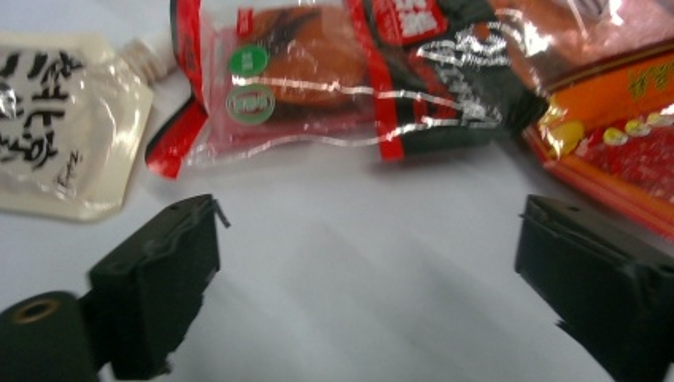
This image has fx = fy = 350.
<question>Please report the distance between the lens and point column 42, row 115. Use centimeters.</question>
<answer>~14.3 cm</answer>
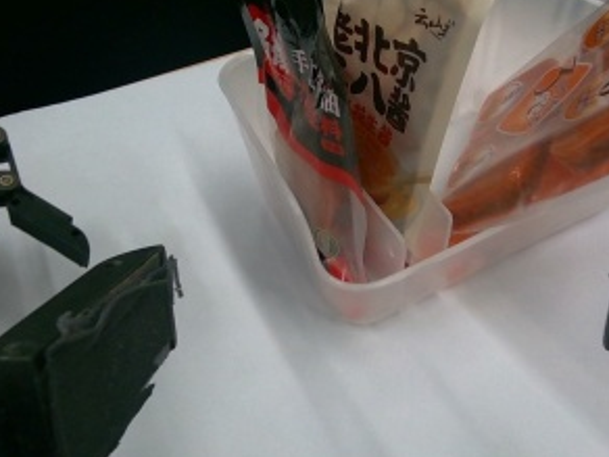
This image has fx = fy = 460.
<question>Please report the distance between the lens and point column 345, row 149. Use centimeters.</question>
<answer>~17.7 cm</answer>
